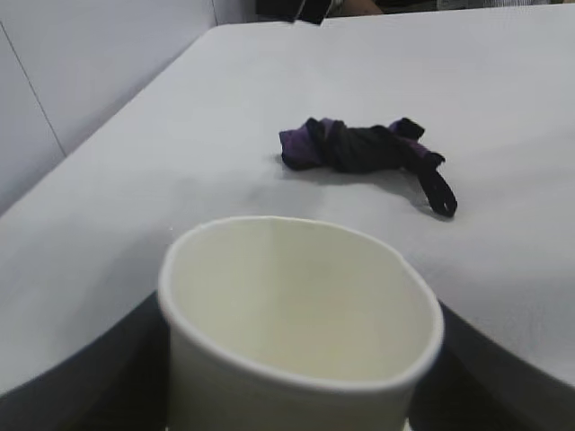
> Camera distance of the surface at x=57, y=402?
6.8 cm.
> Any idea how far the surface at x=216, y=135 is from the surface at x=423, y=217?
21.1 cm.
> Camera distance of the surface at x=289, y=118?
42.9 cm.
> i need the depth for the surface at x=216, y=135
42.4 cm.
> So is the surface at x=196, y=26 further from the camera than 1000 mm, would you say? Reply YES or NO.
NO.
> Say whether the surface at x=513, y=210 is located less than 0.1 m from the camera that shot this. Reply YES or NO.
NO.
